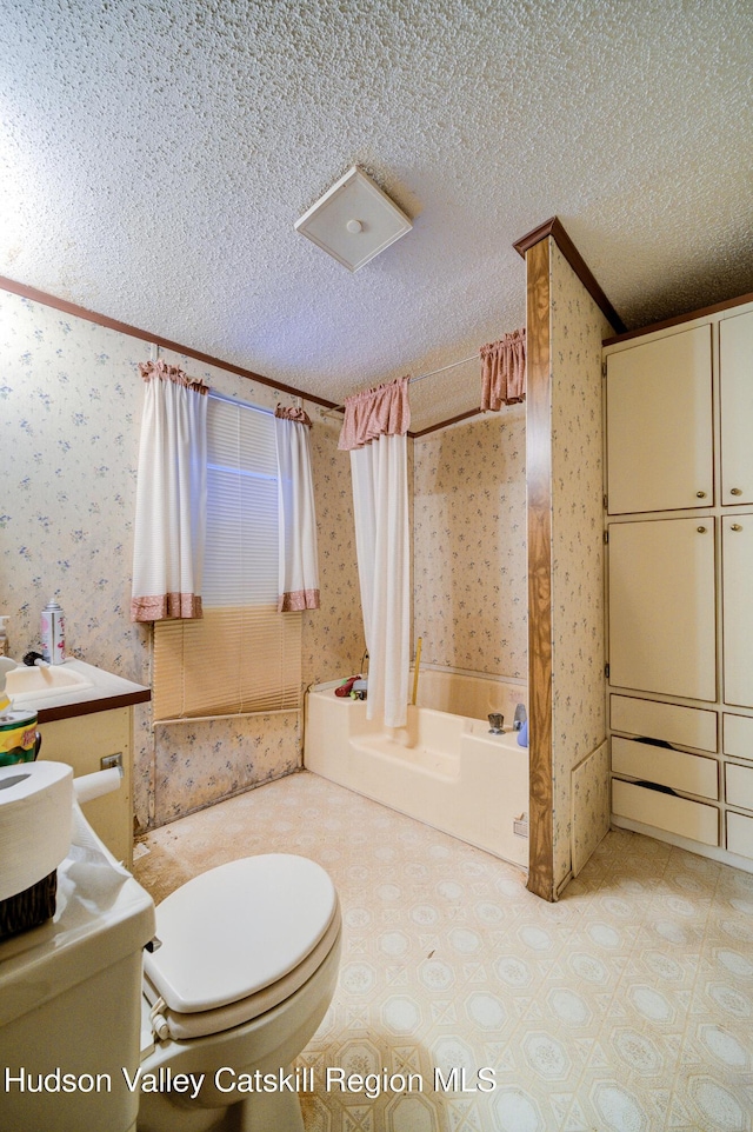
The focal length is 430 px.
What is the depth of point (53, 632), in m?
1.652
